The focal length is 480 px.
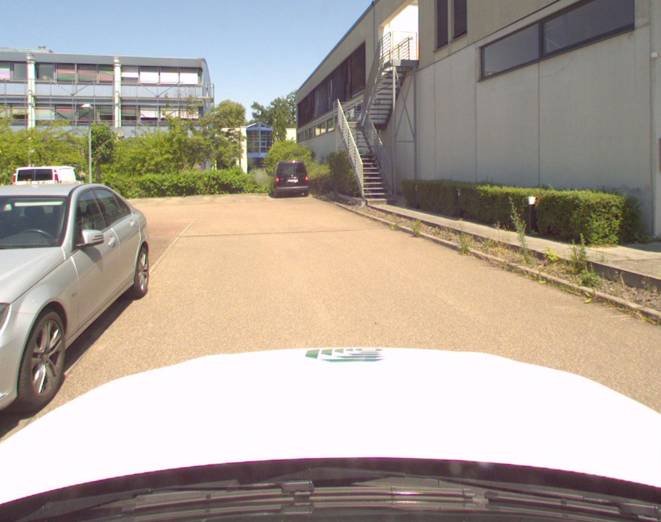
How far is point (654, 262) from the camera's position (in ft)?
21.1

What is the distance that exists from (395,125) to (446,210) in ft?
18.0

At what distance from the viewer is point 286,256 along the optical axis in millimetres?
8615

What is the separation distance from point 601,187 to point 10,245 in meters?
9.00

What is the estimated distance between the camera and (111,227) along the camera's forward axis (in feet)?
16.4

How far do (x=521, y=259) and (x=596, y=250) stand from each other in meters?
1.21

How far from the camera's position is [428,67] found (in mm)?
15942

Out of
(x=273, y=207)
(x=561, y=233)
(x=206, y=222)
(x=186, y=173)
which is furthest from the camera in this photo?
(x=186, y=173)

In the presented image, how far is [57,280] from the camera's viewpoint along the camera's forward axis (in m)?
3.61

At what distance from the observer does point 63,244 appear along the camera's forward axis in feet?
12.8

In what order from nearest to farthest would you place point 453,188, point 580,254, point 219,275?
point 580,254 < point 219,275 < point 453,188

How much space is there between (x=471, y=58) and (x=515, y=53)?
4.11 ft

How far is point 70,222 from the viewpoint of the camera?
4142mm

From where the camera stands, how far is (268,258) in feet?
28.0

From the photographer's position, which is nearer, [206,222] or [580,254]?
[580,254]

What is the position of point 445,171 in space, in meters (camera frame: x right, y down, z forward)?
(3.80, -2.93, 15.50)

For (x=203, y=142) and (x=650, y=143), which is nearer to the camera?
(x=650, y=143)

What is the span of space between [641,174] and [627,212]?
85 centimetres

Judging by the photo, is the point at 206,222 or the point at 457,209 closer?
the point at 457,209

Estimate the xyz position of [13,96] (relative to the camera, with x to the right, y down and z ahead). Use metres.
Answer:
(-23.41, -11.88, 33.95)

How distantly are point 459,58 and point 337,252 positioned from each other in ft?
27.9

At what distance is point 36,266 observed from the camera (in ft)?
11.5

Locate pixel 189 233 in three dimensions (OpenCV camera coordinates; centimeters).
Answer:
(-349, -72, 1203)
